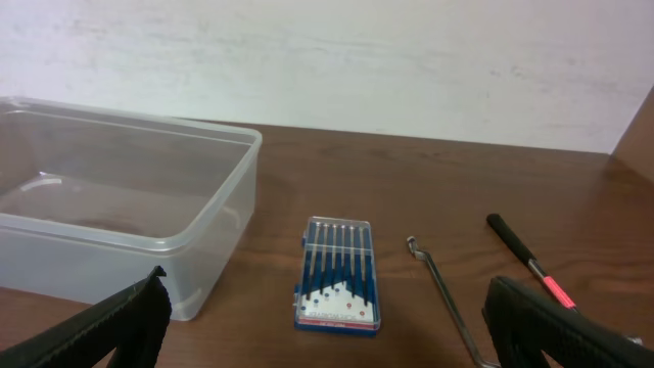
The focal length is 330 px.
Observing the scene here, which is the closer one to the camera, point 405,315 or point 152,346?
point 152,346

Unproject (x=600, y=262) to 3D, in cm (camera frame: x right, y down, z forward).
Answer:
(31.5, 9.1, 37.4)

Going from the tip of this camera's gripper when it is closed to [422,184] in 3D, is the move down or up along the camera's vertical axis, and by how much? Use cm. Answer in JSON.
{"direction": "up", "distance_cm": 3.2}

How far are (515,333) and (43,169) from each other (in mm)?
527

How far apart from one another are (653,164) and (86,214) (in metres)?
0.850

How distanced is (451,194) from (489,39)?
0.264 m

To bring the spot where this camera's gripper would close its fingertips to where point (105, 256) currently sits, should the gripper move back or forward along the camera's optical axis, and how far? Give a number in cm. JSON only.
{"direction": "forward", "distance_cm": 13.5}

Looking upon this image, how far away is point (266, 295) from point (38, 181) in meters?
0.340

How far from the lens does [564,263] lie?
0.367 m

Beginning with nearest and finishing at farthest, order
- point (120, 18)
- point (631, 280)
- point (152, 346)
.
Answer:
1. point (152, 346)
2. point (631, 280)
3. point (120, 18)

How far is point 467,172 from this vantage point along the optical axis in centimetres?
52.7

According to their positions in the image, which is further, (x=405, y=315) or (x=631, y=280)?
(x=631, y=280)

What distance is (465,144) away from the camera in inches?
24.45

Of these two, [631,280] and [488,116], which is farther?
[488,116]

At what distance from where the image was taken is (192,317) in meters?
0.274

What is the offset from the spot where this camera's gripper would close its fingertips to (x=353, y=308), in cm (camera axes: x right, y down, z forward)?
(2.6, 7.6, 19.9)

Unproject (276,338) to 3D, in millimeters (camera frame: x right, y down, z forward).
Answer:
(-38, 125, 265)

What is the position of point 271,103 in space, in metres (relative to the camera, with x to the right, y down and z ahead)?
(-0.092, -0.137, 0.576)

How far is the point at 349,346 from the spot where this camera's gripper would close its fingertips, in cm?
19.7

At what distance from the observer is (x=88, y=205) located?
1.254 feet

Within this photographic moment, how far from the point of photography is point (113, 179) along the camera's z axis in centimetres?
41.1

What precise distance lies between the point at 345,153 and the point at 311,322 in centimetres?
31.8

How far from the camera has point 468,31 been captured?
0.515 meters

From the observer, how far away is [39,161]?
410mm

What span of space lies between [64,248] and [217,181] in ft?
0.592

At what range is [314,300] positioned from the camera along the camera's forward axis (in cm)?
29.5

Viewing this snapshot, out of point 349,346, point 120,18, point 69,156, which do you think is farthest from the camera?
point 120,18
